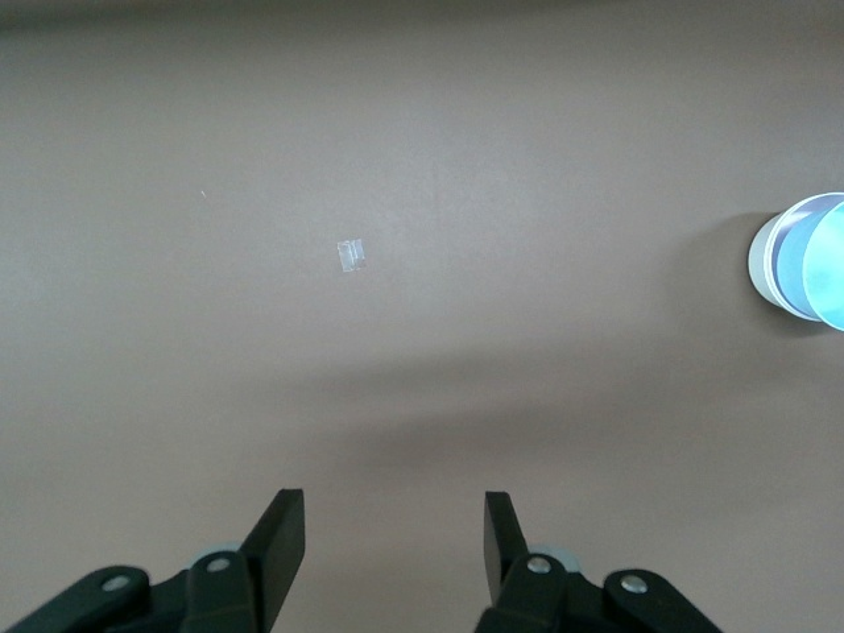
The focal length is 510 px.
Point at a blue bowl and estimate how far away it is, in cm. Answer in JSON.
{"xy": [810, 257], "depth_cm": 44.2}
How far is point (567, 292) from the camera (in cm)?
52.0
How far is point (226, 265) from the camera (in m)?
0.52
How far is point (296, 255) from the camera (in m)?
0.52
